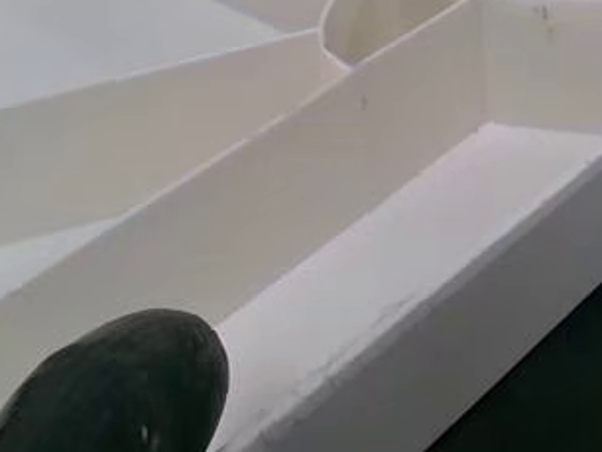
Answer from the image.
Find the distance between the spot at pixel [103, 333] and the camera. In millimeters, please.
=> 86 mm
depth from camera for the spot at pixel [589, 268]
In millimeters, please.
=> 130 mm
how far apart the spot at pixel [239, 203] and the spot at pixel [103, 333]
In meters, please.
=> 0.067 m
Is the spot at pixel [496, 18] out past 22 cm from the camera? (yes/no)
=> No
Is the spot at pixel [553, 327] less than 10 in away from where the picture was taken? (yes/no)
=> Yes
